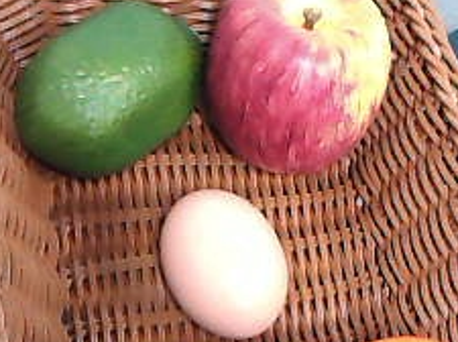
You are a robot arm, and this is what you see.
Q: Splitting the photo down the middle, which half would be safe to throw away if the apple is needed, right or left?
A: left
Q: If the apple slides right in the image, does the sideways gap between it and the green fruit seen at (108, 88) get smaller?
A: no
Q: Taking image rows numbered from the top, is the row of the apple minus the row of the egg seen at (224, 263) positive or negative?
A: negative
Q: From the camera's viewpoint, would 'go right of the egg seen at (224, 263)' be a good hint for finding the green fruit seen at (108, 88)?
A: no
